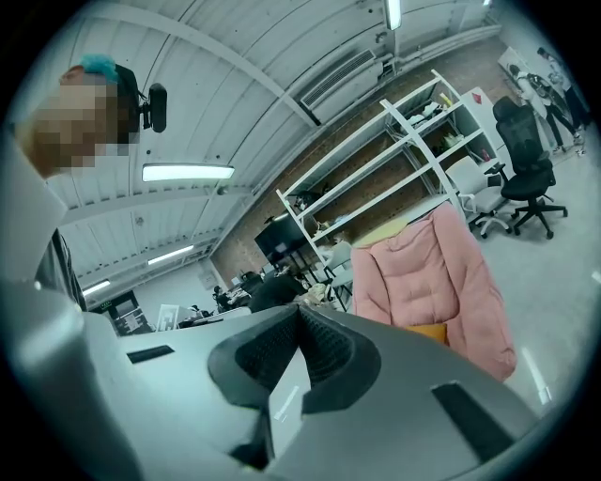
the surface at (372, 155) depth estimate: 2.06 meters
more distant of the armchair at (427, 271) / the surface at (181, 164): the surface at (181, 164)
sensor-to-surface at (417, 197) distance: 1.91 meters
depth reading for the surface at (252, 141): 2.09 meters
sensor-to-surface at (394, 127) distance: 1.71 meters
